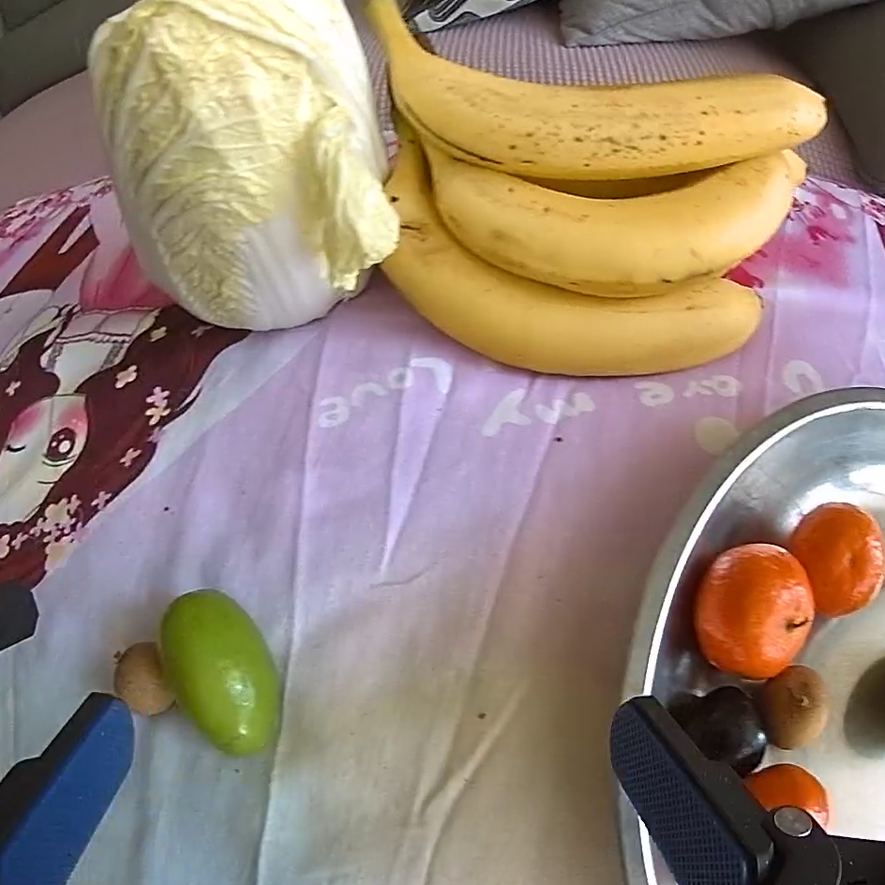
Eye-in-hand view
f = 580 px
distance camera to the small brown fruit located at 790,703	0.13 m.
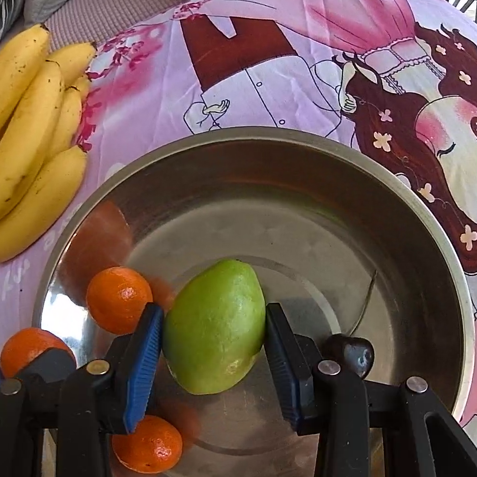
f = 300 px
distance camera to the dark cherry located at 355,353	0.12 m.
